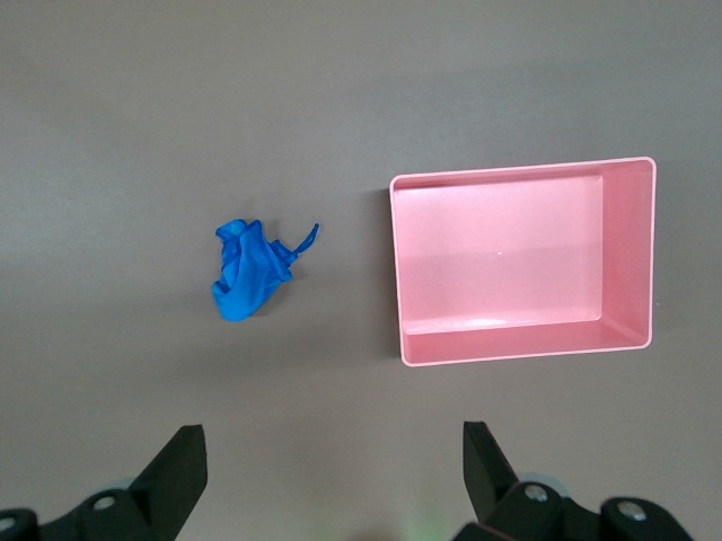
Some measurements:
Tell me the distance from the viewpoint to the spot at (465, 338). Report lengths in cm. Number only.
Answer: 62.1
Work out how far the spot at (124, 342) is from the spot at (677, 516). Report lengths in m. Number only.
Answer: 0.918
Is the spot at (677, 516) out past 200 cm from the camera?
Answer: no
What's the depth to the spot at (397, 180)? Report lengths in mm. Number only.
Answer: 544
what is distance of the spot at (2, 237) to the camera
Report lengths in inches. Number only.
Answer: 24.9
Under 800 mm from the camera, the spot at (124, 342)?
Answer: yes
